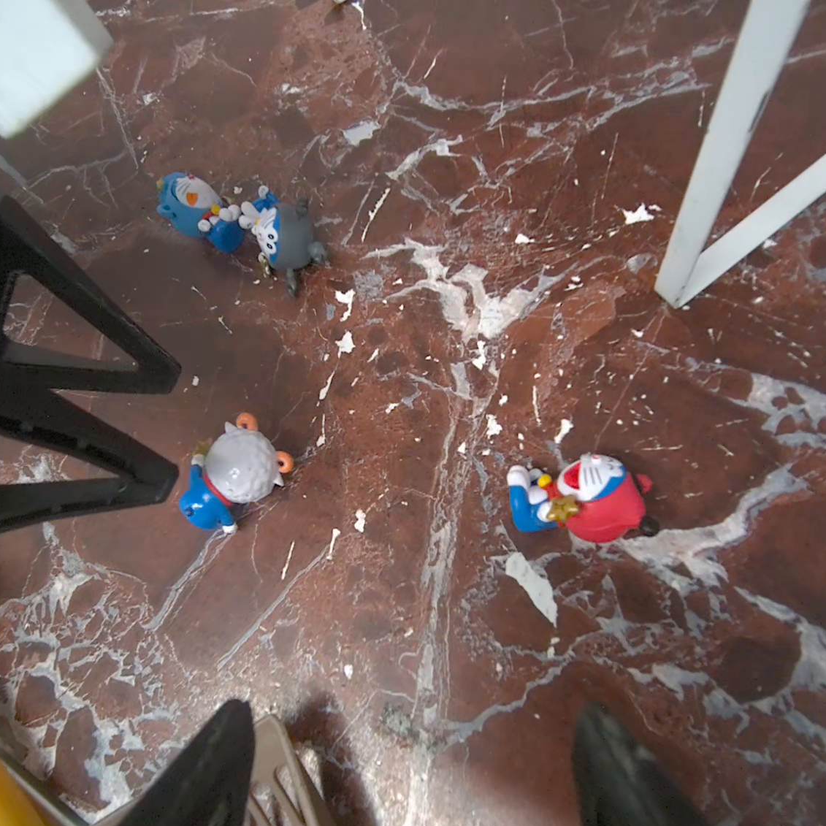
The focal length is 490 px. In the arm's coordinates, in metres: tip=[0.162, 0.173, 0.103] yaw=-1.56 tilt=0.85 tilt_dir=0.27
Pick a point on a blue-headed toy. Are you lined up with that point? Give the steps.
Blue-headed toy: pixel (193, 208)
Going straight down, the gripper lands at: (475, 678)
Gap right in the picture: about -0.133 m
Gap up in the picture: about 0.214 m
Picture right, in the arm's axes = (cos(yaw), sin(yaw)) = (cos(-1.56), sin(-1.56)) = (0.011, -1.000)
Picture up, in the arm's axes = (-sin(yaw), cos(yaw)) = (1.000, 0.011)
Move = gap right * picture right + gap up * picture up = -0.133 * (0.011, -1.000) + 0.214 * (1.000, 0.011) = (0.213, 0.135) m
New position = tip + move = (0.162, 0.173) + (0.213, 0.135) = (0.375, 0.308) m
Distance to move = sqrt(0.213^2 + 0.135^2) = 0.252 m
Lined up (within 0.02 m)? 0.252 >= 0.02, so no
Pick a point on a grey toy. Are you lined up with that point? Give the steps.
Grey toy: pixel (280, 226)
Going straight down, the gripper lands at: (475, 678)
Gap right in the picture: about -0.077 m
Gap up in the picture: about 0.186 m
Picture right, in the arm's axes = (cos(yaw), sin(yaw)) = (cos(-1.56), sin(-1.56)) = (0.011, -1.000)
Picture up, in the arm's axes = (-sin(yaw), cos(yaw)) = (1.000, 0.011)
Move = gap right * picture right + gap up * picture up = -0.077 * (0.011, -1.000) + 0.186 * (1.000, 0.011) = (0.185, 0.079) m
New position = tip + move = (0.162, 0.173) + (0.185, 0.079) = (0.347, 0.252) m
Distance to move = sqrt(0.185^2 + 0.079^2) = 0.201 m
Lined up (within 0.02 m)? 0.201 >= 0.02, so no
